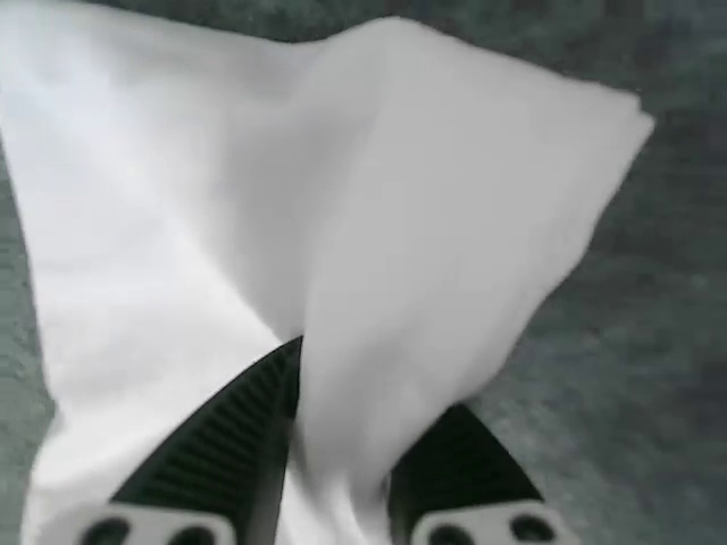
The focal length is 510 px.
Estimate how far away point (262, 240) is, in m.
0.13
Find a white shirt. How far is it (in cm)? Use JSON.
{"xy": [432, 170], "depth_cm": 12.2}
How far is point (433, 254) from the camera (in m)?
0.13
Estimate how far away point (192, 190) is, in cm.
13.0
